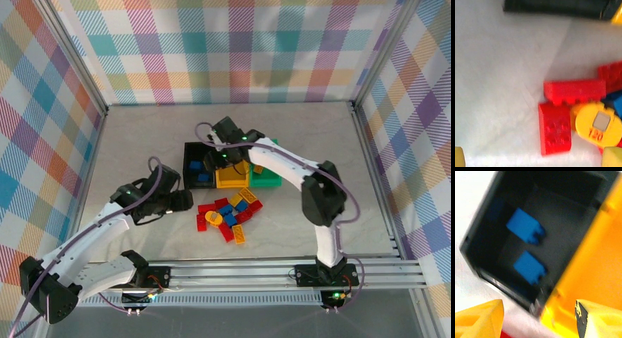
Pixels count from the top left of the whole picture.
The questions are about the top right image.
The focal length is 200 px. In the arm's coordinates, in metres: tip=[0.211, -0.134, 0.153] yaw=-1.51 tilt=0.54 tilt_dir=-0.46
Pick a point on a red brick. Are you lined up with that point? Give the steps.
Red brick: pixel (555, 128)
Spot straight below the gripper: (497, 114)
Gap right in the picture ~ 0.060 m
Gap up in the picture ~ -0.016 m
Picture right, in the arm's axes = (cos(yaw), sin(yaw)) = (cos(-1.51), sin(-1.51)) = (0.061, -0.998)
Picture up, in the arm's axes = (-sin(yaw), cos(yaw)) = (0.998, 0.061)
Move = gap right * picture right + gap up * picture up = 0.060 * (0.061, -0.998) + (-0.016) * (0.998, 0.061) = (-0.012, -0.061) m
New position = tip + move = (0.211, -0.134) + (-0.012, -0.061) = (0.199, -0.195) m
Length of the move = sqrt((-0.012)**2 + (-0.061)**2) = 0.062 m
Lined up (within 0.02 m)? 0.062 >= 0.02, so no
